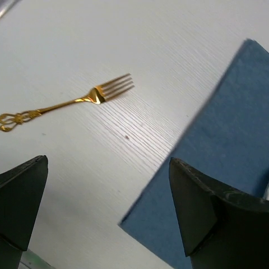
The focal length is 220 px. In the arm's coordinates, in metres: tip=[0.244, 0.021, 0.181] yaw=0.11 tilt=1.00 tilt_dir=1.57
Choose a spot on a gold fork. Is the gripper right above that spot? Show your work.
Gold fork: at (63, 103)
Going straight down, the gripper lands at: (91, 160)
Gap right in the image: about -0.041 m
Gap up in the image: about 0.081 m
Image right, in the arm's axes = (cos(yaw), sin(yaw)) = (cos(0.11), sin(0.11)) = (0.994, 0.110)
Image up, in the arm's axes = (-sin(yaw), cos(yaw)) = (-0.110, 0.994)
Move = gap right * image right + gap up * image up = -0.041 * (0.994, 0.110) + 0.081 * (-0.110, 0.994) = (-0.050, 0.076) m
New position = tip + move = (0.244, 0.021) + (-0.050, 0.076) = (0.194, 0.097) m
Length of the move = sqrt((-0.050)^2 + 0.076^2) = 0.091 m
Lined up (within 0.02 m)? 0.091 >= 0.02, so no
